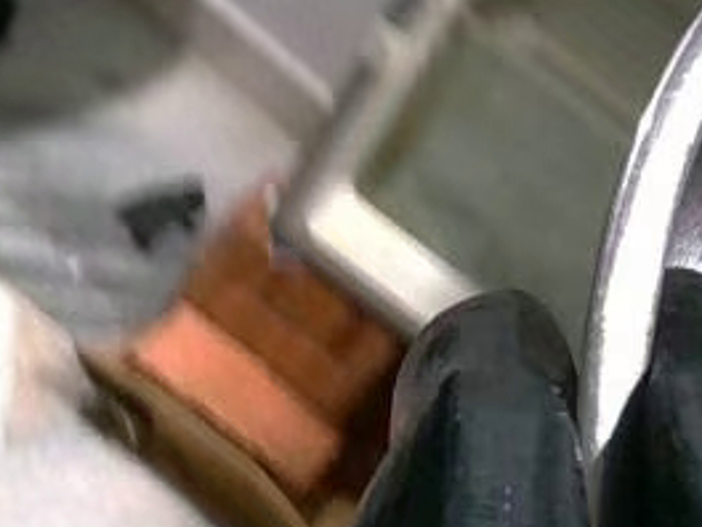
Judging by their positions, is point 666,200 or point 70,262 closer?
point 666,200

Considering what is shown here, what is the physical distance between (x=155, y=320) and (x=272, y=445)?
0.207m

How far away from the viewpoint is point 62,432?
97.8 centimetres

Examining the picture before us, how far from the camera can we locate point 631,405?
0.249 ft

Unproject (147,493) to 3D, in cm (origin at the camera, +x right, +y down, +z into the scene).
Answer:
(-17.6, 20.2, 97.1)

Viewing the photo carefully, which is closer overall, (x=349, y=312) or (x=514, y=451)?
(x=514, y=451)

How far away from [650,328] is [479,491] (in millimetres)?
24

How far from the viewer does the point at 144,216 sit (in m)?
1.189

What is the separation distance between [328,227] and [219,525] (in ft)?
0.929

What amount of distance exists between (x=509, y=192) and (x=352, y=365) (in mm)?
216

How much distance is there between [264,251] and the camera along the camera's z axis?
3.218 ft

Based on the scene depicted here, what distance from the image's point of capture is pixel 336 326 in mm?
975

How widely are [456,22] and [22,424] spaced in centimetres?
50.6

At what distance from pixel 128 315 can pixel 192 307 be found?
8.9 cm

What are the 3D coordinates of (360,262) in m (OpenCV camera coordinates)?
(0.009, -0.001, 0.934)

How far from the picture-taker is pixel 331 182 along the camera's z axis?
0.901 metres

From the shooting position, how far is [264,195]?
952mm

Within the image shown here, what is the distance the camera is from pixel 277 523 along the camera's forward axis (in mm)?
948

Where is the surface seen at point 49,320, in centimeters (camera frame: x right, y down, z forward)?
(-28.0, 5.4, 105.1)

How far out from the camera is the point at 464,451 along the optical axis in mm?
65

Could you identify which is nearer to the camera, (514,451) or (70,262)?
(514,451)
